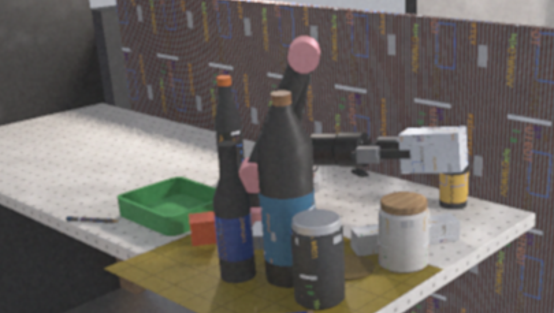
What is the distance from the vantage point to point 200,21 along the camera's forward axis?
7.314ft

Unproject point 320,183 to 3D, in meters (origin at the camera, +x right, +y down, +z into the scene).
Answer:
(0.098, 0.061, 1.683)

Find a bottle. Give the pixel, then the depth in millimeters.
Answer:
(453,190), 1477 millimeters

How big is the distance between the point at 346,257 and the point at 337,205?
260mm

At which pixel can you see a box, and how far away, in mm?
(434, 149), 1384 mm

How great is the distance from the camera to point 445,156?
137.8 centimetres

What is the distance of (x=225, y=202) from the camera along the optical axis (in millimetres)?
1208

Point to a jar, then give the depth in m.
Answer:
[318,259], 1.109 m

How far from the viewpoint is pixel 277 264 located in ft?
3.979

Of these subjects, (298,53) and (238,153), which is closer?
(298,53)

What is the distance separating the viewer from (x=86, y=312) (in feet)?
8.316

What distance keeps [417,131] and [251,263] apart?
1.364 feet

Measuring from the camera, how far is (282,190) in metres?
1.168

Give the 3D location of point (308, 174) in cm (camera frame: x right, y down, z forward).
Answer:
(4.9, 2.8, 117.7)

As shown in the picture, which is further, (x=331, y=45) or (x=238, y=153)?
(x=331, y=45)

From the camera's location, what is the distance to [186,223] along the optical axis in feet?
4.806

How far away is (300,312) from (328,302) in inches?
1.82

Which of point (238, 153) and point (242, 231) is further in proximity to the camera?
point (238, 153)

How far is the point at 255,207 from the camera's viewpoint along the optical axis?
1.471 m

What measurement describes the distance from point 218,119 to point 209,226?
14.44 inches
